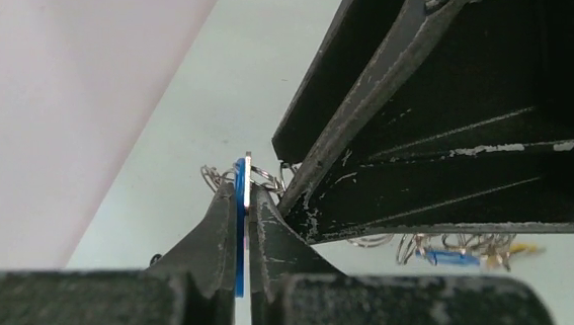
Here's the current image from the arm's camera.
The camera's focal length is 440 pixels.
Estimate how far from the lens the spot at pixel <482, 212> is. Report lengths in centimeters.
11.9
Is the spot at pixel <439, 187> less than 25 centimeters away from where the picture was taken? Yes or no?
Yes
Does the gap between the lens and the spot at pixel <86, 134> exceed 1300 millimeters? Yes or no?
No
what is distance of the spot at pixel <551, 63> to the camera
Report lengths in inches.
3.9
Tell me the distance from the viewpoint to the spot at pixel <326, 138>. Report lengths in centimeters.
11.8
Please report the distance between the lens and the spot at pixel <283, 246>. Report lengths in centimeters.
9.2
